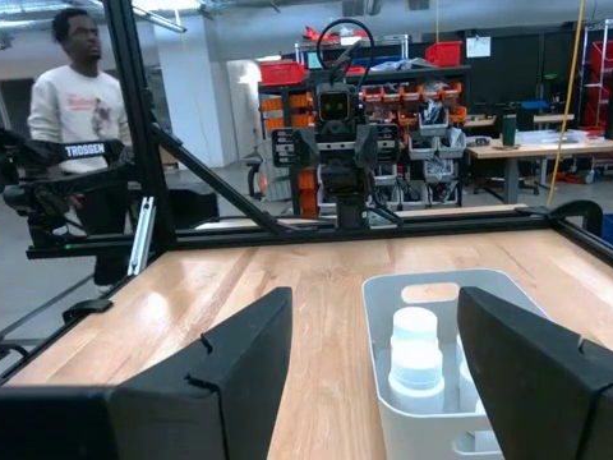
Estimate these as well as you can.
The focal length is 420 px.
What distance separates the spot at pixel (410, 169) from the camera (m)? 2.231 m
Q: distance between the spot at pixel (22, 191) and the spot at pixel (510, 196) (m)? 2.340 m
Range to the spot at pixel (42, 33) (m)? 4.774 m
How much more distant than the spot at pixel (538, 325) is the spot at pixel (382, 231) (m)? 0.663 m
